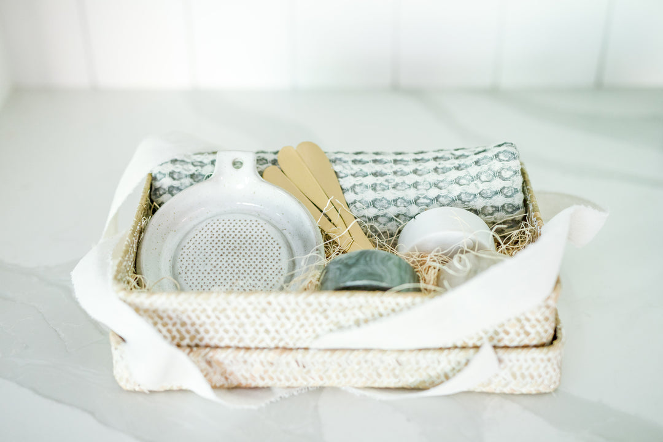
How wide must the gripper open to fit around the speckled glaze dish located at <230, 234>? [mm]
131
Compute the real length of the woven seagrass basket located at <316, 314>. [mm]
280
